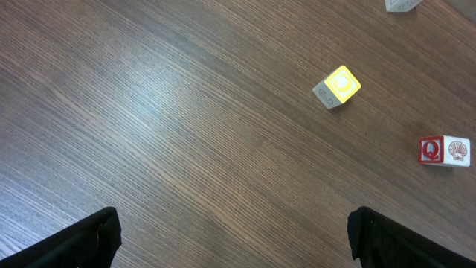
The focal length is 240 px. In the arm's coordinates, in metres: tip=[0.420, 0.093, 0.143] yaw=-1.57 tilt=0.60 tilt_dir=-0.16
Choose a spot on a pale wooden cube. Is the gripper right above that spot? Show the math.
Pale wooden cube: pixel (445, 150)
Spot straight below the gripper: (221, 188)
Offset right in the image ~ 0.231 m
Offset up in the image ~ 0.042 m
Image right, in the arm's axes = (cos(yaw), sin(yaw)) = (cos(-1.57), sin(-1.57)) = (0.001, -1.000)
Image up, in the arm's axes = (-sin(yaw), cos(yaw)) = (1.000, 0.001)
Move = offset right * image right + offset up * image up = 0.231 * (0.001, -1.000) + 0.042 * (1.000, 0.001) = (0.042, -0.231) m
Target = tip + move = (0.420, 0.093) + (0.042, -0.231) = (0.462, -0.138) m
Distance to move = sqrt(0.042**2 + (-0.231)**2) = 0.235 m
Lined up (within 0.02 m)? 0.235 >= 0.02, so no
